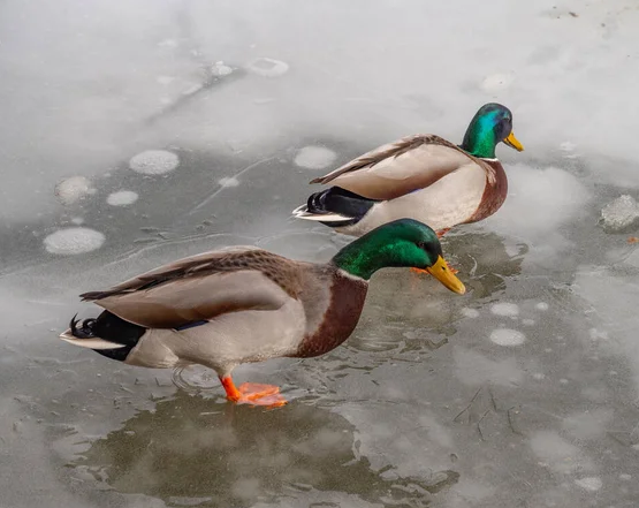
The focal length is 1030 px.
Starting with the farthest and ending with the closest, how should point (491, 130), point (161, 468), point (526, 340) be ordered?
point (491, 130), point (526, 340), point (161, 468)

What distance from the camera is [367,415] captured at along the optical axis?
3567mm

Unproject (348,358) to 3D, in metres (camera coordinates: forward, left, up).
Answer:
(3.86, -0.11, -0.39)

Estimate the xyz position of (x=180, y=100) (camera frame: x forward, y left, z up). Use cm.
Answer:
(557, 76, 83)

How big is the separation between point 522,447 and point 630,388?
54 cm

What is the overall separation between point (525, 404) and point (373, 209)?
112 centimetres

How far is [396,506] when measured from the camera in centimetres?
318

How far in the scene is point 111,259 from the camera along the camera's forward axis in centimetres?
435

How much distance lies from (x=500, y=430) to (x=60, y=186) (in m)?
2.48

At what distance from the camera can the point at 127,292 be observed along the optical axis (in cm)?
344

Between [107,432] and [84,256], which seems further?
[84,256]

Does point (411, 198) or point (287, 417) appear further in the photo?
point (411, 198)

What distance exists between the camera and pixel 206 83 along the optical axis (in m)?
5.74

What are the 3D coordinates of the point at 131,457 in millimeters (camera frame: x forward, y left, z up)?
(3391, 621, -674)

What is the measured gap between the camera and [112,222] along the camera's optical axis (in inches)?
181

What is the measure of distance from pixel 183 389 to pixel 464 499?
111 cm

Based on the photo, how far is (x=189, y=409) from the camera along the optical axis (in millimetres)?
3613

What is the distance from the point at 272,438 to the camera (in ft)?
11.5

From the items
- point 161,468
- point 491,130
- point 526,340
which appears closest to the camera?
point 161,468

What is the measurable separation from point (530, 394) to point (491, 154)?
1425mm

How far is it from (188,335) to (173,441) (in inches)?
14.3

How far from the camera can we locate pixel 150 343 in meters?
3.45

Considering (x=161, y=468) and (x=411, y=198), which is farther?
(x=411, y=198)
